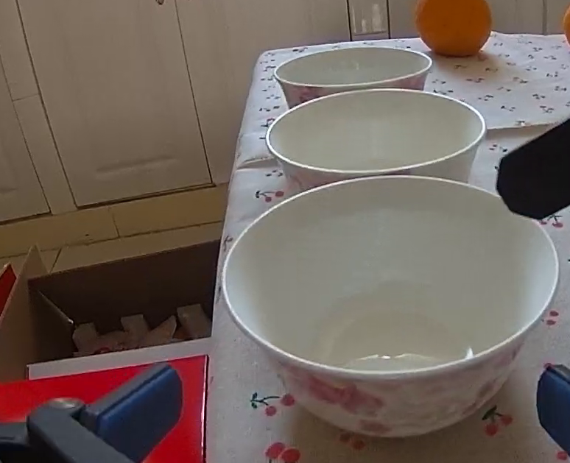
Which one is more distant from the lens: the point at 305,201 or the point at 300,4? Answer: point at 300,4
What's the 3D distance the point at 439,325 to the point at 487,453 in meters? Leave out the unit. Answer: 0.06
Is the point at 439,325 nearer the camera than the point at 406,32 is? Answer: Yes
Camera-to-point at 189,146 range in meters? Leave out the unit. Answer: 1.29
